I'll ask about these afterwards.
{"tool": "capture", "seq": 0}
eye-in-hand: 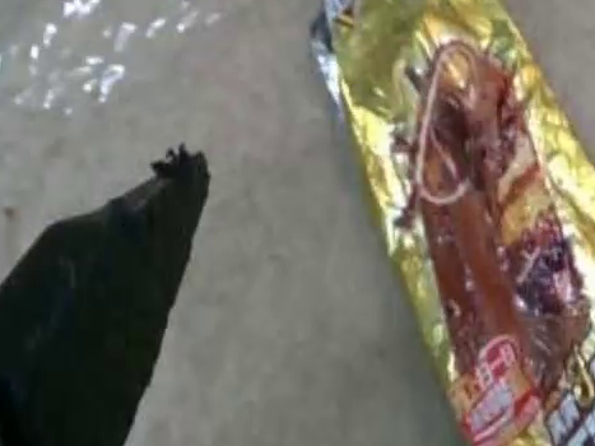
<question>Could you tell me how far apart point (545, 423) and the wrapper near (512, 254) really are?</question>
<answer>0.041m</answer>
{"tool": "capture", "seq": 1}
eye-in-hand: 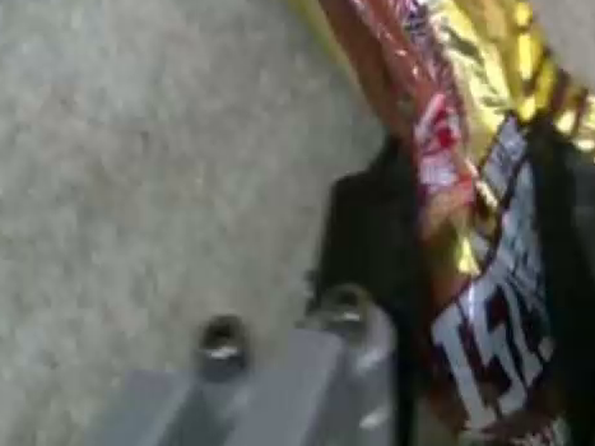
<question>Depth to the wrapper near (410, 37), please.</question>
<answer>0.111m</answer>
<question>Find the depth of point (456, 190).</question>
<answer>0.106m</answer>
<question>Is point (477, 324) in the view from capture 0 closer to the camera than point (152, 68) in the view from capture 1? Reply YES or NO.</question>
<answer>NO</answer>
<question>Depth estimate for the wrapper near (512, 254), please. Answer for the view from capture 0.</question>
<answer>0.192m</answer>
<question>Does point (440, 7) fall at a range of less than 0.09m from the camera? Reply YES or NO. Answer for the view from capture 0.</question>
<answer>NO</answer>
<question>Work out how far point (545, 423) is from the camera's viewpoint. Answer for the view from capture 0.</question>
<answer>0.174m</answer>
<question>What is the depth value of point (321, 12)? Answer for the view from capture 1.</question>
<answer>0.124m</answer>
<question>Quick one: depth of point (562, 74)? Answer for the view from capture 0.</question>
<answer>0.211m</answer>
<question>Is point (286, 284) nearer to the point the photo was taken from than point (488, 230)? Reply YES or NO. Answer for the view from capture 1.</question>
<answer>NO</answer>
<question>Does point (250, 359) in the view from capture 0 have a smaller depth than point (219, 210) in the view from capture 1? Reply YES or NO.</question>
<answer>NO</answer>
